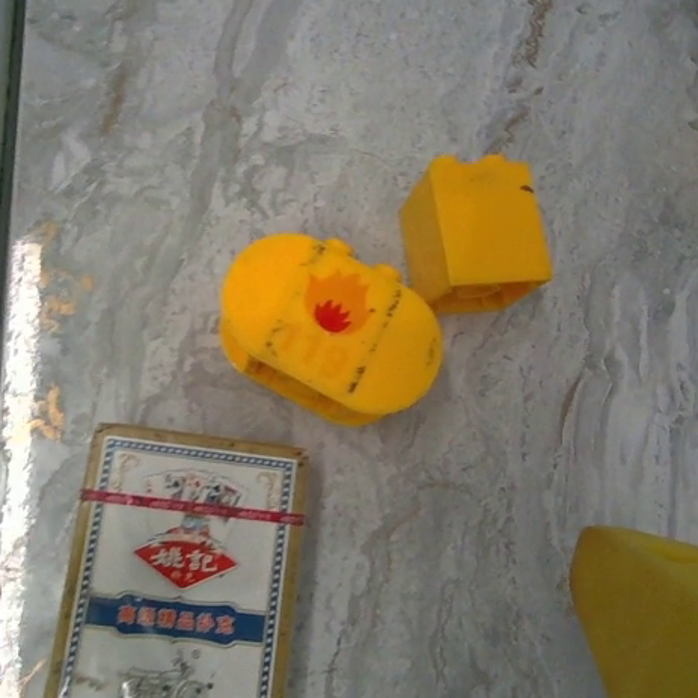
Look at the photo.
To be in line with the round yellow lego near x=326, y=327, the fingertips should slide 1.2 centimeters to the right.
